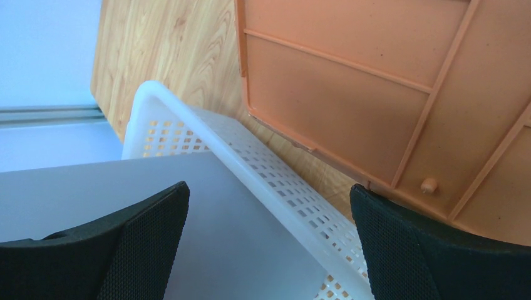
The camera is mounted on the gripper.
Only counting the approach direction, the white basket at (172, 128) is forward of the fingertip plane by 4.6 in.
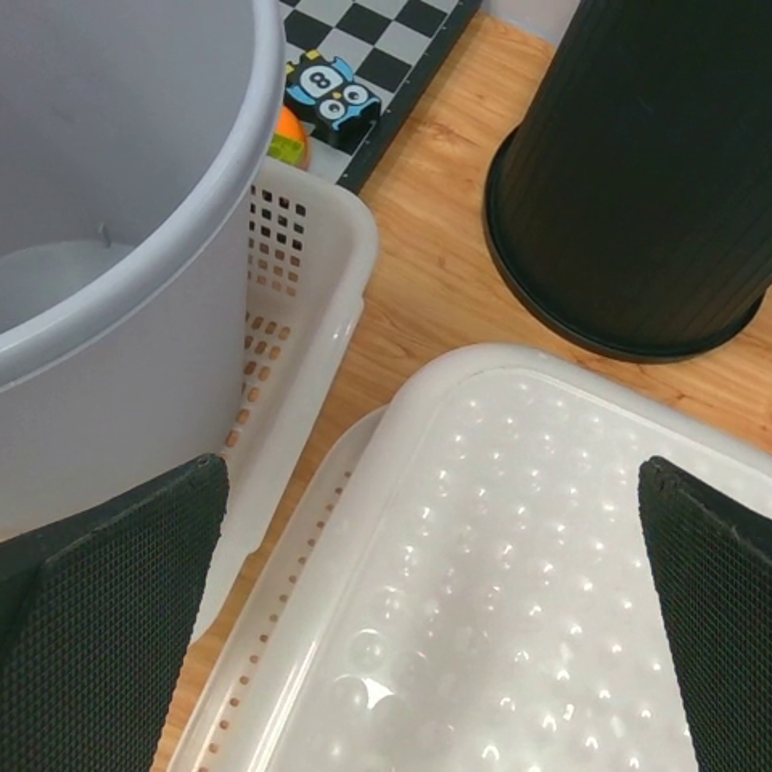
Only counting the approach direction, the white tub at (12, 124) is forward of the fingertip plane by 9.8 in.
